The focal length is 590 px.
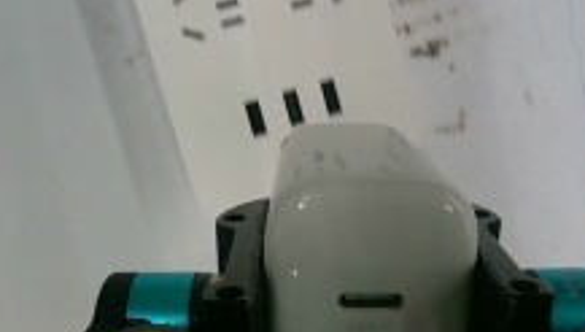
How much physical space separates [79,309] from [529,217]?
0.637 ft

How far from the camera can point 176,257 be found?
0.239m

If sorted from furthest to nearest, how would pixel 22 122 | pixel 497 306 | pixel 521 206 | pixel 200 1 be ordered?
pixel 521 206
pixel 22 122
pixel 200 1
pixel 497 306

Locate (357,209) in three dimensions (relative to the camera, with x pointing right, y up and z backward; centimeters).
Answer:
(0.9, -0.6, -8.0)

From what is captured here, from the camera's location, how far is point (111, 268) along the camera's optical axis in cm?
23.7

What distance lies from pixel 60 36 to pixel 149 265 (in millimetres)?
97

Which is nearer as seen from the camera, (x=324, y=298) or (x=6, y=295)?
(x=324, y=298)

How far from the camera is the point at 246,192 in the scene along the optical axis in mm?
212

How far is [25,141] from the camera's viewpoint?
0.761ft

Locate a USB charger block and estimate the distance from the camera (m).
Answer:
[367,322], 0.083 m

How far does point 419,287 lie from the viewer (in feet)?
0.270

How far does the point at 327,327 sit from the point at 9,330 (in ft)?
0.652

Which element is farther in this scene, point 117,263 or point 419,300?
point 117,263

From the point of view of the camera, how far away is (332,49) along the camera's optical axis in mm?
212

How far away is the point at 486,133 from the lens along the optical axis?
24.9 cm

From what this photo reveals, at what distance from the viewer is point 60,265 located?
235mm

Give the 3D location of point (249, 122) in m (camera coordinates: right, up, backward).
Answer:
(-0.015, 0.015, -0.210)

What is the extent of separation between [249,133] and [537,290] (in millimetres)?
145
